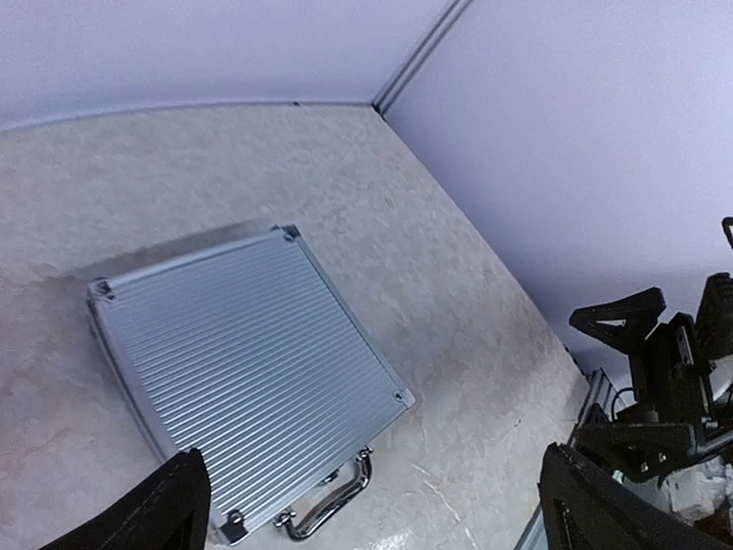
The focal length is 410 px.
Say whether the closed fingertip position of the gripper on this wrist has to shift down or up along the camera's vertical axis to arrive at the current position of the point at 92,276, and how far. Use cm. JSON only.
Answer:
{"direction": "up", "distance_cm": 5.0}

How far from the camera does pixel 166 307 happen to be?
27.0cm

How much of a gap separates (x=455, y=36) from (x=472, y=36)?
0.04 m

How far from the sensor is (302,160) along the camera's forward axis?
0.56 m

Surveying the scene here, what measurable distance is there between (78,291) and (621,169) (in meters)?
0.78

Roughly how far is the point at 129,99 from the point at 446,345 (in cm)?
52.9

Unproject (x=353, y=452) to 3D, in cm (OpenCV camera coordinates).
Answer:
(-1.1, 13.3, 28.7)

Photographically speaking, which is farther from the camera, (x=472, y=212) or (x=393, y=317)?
(x=472, y=212)

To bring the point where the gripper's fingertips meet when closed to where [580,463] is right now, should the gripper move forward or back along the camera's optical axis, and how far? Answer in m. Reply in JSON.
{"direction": "back", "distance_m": 0.017}

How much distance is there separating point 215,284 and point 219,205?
161mm

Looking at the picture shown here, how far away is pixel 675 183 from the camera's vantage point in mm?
531

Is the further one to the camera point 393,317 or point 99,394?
point 393,317

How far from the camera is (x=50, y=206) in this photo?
309 millimetres

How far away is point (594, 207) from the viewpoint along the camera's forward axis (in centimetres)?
64.0

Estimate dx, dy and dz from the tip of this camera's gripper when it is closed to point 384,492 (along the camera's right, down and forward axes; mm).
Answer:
(14, 153, 251)

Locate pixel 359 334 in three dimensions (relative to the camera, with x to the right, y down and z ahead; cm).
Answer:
(-0.8, 5.2, 35.8)

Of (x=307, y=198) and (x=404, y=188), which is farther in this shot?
(x=404, y=188)

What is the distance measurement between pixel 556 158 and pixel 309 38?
47.4 centimetres

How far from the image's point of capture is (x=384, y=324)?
1.540 feet

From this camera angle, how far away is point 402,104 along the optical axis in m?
0.84

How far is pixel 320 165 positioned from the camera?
1.895ft

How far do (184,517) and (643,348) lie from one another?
0.940ft

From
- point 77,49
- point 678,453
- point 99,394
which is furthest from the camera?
point 77,49

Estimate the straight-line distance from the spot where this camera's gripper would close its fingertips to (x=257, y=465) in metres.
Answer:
0.18

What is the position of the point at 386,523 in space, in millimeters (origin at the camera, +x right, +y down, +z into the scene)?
(17, 228, 327)

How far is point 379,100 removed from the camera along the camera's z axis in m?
0.84

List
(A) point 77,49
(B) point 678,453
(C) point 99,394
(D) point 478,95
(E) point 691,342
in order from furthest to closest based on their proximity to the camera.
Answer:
(D) point 478,95, (A) point 77,49, (C) point 99,394, (E) point 691,342, (B) point 678,453
